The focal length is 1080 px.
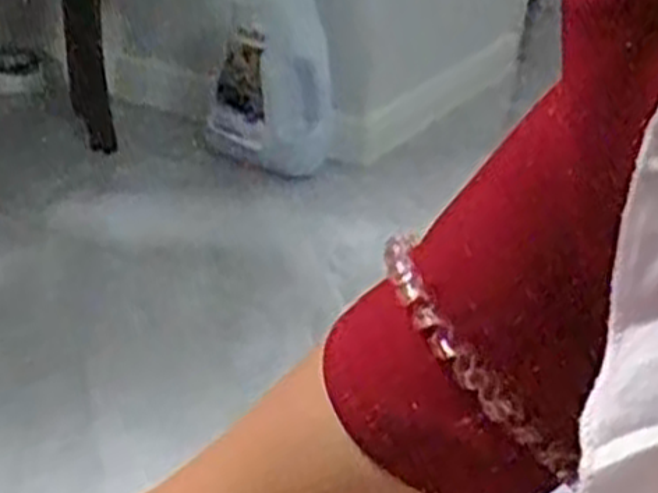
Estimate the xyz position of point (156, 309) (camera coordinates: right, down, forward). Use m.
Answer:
(-0.240, 0.088, 1.499)

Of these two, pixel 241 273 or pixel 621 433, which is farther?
pixel 241 273

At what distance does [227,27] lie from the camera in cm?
168.6

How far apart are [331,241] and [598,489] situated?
61.62 inches

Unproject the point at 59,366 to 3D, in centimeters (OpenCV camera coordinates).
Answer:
(-36.1, 16.1, 143.2)

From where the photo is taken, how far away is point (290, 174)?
172.6cm

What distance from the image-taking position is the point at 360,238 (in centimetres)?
179.9

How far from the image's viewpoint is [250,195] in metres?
1.622

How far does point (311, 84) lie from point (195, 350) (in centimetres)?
48.5

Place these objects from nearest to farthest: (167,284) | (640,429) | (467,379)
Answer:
1. (640,429)
2. (467,379)
3. (167,284)

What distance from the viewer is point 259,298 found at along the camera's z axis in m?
1.619

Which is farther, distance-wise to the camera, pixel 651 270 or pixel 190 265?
pixel 190 265

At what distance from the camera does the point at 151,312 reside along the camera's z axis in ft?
4.929

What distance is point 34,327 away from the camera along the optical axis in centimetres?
138.2

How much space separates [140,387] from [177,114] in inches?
17.47

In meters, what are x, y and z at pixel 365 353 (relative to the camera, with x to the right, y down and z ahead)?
(0.010, 0.028, 0.281)

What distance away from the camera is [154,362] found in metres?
1.548

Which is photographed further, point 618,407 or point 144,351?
point 144,351

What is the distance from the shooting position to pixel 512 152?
0.896 feet

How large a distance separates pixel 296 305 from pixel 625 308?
150.3 cm

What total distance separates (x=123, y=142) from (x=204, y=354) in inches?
13.32

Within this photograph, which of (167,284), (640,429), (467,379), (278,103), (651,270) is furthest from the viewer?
(278,103)

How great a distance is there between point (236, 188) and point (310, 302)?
0.237 meters
